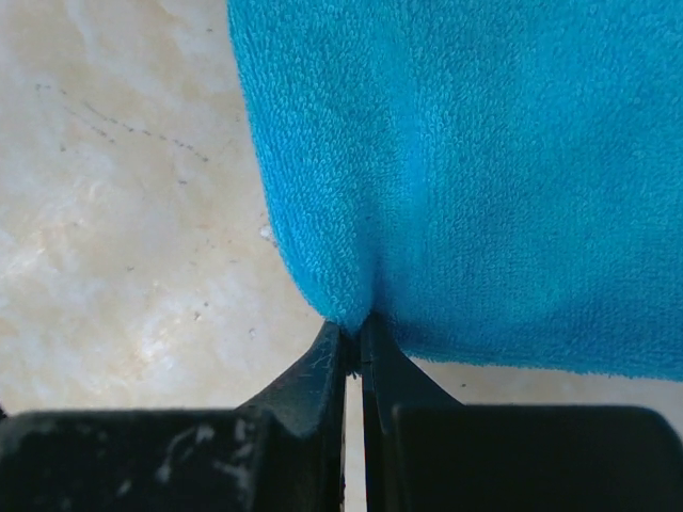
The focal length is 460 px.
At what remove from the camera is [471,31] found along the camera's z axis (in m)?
0.111

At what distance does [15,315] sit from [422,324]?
174 millimetres

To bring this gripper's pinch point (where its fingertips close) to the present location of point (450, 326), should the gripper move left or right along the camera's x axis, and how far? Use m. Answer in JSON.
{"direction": "right", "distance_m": 0.025}

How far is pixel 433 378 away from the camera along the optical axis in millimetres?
154

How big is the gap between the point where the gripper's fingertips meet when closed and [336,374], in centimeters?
5.4

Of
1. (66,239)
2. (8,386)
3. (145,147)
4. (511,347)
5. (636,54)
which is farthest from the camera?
(8,386)

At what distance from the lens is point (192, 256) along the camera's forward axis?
0.168 meters

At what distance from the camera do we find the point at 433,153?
120mm

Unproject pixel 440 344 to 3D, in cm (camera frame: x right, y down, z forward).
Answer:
(2.9, 2.6, 13.5)

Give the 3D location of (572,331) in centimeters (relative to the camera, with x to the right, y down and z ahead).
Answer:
(6.3, 2.0, 12.0)

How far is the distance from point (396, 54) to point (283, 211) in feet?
0.168

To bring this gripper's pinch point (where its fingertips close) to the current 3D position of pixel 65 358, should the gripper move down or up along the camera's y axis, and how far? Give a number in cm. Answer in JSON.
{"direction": "down", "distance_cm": 2.2}

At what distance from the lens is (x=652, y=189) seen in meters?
0.107

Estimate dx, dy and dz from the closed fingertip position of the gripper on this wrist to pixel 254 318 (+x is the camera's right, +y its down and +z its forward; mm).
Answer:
(-37, 1, 20)

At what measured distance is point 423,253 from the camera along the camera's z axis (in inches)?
5.02

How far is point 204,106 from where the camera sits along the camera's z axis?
0.151 meters

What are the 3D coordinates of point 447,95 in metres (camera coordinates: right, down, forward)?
(0.027, -0.041, 0.116)

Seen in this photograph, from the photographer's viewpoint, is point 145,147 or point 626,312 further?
point 145,147

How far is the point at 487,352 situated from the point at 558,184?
0.168 ft

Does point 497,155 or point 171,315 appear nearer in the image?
point 497,155

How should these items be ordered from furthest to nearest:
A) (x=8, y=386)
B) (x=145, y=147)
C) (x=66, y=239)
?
(x=8, y=386), (x=66, y=239), (x=145, y=147)

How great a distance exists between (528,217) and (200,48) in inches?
4.37

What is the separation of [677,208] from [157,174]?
0.156 metres

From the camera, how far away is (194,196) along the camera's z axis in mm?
161

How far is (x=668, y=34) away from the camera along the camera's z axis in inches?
3.90

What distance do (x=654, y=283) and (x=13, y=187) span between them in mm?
218

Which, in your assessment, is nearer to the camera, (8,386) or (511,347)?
(511,347)
